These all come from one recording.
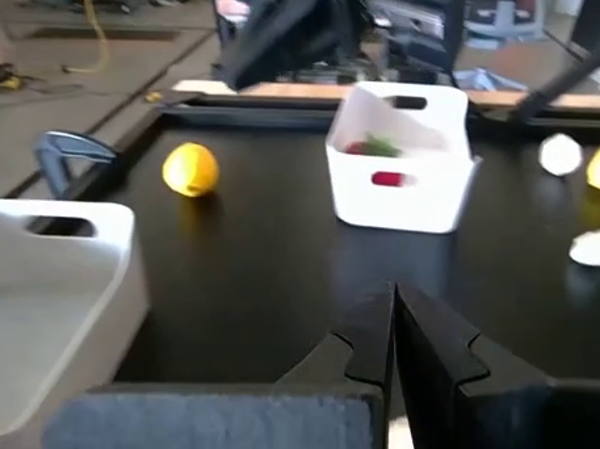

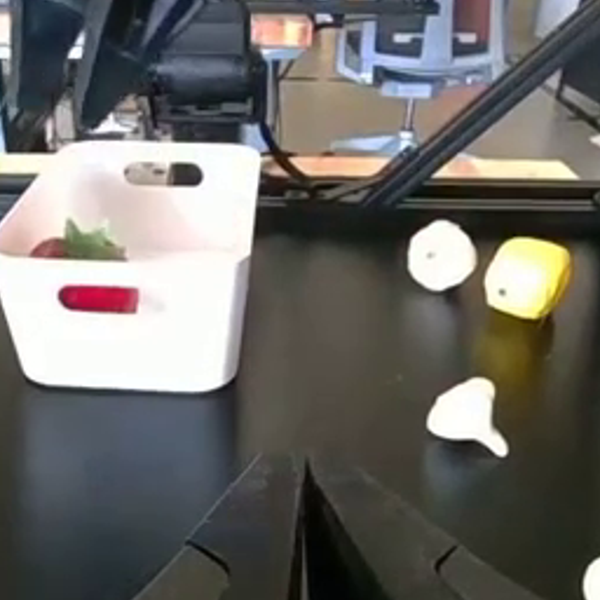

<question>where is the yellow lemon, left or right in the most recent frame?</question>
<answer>Right.</answer>
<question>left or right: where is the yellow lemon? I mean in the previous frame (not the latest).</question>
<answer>Left.</answer>
